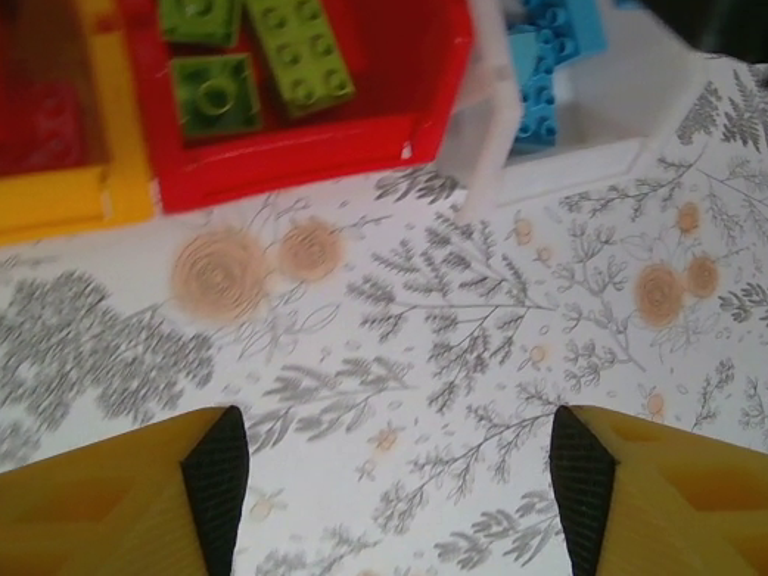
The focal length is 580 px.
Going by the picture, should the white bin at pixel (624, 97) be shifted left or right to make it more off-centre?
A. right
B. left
A
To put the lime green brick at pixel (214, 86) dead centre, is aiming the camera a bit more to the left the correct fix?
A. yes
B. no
A
